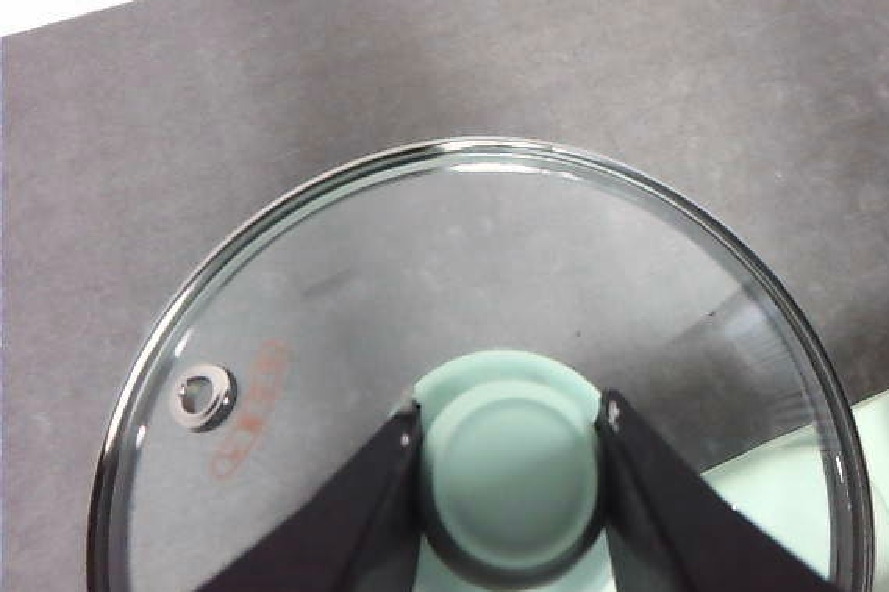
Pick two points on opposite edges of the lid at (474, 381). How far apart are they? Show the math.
True size ≈ 14.8 cm
Endpoints: (127, 381), (835, 381)
Size in the image = 835 - 127 = 708 px
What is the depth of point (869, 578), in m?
0.14
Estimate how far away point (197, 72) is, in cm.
41.7
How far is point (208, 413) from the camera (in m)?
0.15
